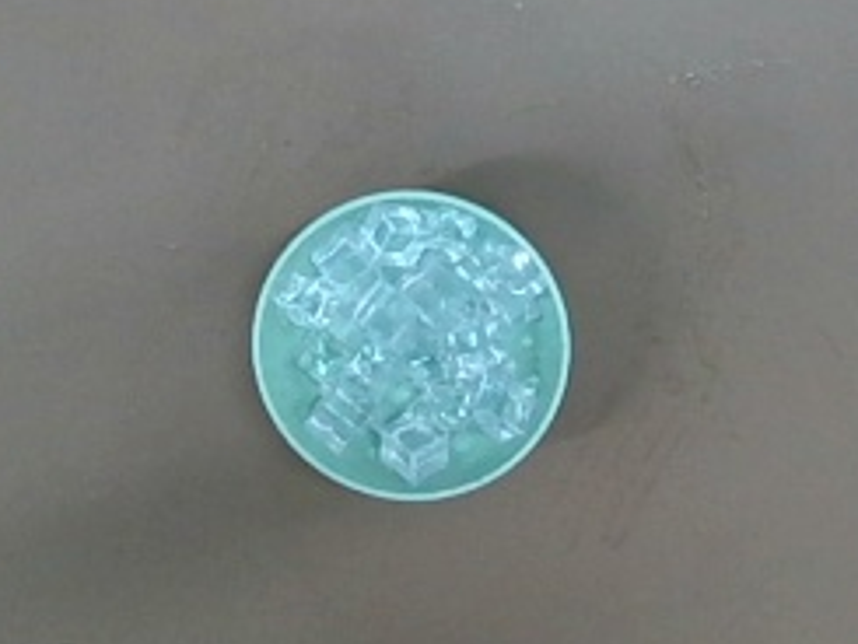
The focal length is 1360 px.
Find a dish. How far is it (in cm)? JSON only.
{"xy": [418, 344], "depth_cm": 58.4}
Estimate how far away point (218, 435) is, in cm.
63.0
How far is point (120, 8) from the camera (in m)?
0.60
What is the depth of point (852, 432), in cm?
62.9
